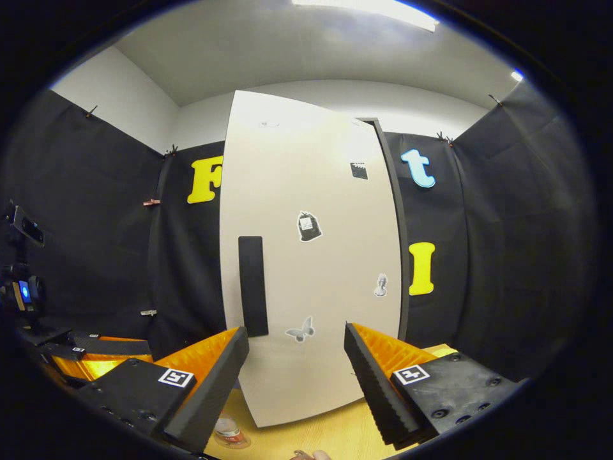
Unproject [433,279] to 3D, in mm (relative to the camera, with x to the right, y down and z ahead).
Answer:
(664, 282, 885)

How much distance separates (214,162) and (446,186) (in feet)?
4.31

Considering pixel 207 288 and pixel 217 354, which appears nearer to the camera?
pixel 217 354

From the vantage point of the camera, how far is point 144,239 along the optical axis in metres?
0.85

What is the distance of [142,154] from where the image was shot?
0.84 meters

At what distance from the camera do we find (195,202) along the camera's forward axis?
38.14 inches

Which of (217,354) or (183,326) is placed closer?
(217,354)

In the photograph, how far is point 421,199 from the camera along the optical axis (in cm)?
95.8

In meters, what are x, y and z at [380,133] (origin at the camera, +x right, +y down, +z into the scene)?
(0.187, -0.271, 0.436)

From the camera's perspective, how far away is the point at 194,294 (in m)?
0.90

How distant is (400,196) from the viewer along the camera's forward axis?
40.8 centimetres

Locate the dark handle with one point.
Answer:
(253, 286)

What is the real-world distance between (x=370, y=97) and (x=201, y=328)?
2057 millimetres

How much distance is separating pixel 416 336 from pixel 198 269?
1.22 metres

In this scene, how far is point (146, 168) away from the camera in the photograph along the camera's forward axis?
88.3 cm

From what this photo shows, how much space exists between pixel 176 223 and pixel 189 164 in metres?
0.41

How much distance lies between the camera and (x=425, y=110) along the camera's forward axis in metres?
1.11

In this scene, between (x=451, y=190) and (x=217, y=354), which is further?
(x=451, y=190)
